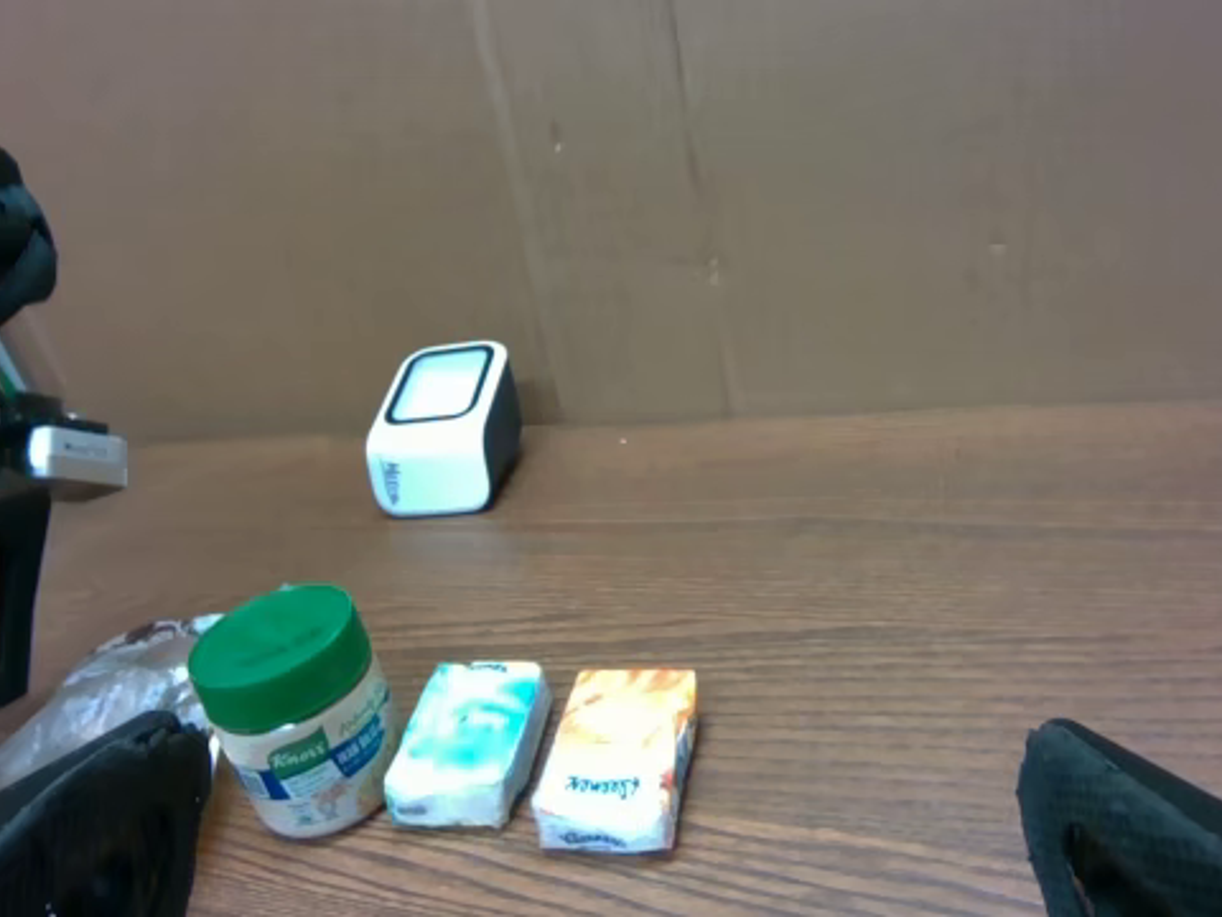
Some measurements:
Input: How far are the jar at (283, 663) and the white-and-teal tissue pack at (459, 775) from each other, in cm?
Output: Roughly 8.0 cm in a straight line.
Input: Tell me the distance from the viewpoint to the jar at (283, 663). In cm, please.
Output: Its depth is about 31.0 cm.
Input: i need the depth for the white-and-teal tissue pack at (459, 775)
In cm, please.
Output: The depth is 32.3 cm.
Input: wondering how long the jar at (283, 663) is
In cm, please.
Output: Maybe 10.1 cm.
